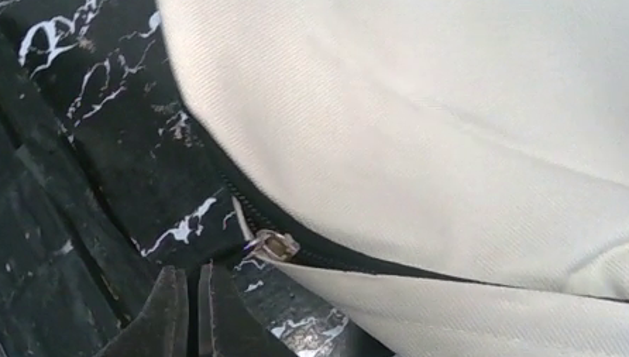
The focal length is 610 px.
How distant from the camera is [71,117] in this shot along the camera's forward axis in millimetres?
303

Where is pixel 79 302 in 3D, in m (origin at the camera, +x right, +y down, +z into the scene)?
(-0.116, 0.062, 0.287)

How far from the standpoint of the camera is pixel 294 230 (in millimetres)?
190

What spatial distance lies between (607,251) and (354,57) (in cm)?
10.1

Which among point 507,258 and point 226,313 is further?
point 507,258

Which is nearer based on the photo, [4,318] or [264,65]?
[264,65]

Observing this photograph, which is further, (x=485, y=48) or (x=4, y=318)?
(x=4, y=318)

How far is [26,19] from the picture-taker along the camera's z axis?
320 mm

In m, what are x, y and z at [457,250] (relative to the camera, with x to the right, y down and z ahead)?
(0.045, 0.024, 0.211)

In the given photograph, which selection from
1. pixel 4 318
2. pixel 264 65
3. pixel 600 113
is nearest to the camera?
pixel 264 65

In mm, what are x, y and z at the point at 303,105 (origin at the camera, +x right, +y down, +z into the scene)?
(-4, -22, 187)

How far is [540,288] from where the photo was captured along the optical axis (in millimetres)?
216

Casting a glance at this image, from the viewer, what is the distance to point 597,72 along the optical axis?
20.7 cm

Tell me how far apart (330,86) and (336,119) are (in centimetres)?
1.0

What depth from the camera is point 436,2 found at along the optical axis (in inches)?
8.33

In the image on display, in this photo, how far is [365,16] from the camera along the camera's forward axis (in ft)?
0.673

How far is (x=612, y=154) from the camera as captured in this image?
209mm

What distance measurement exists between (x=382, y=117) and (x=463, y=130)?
0.095 ft

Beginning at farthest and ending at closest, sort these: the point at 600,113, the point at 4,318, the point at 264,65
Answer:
the point at 4,318
the point at 600,113
the point at 264,65

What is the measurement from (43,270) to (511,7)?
9.42 inches

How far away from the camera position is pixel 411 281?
20.9 centimetres

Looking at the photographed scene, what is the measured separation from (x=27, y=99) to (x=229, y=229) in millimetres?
138

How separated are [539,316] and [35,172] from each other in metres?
0.241
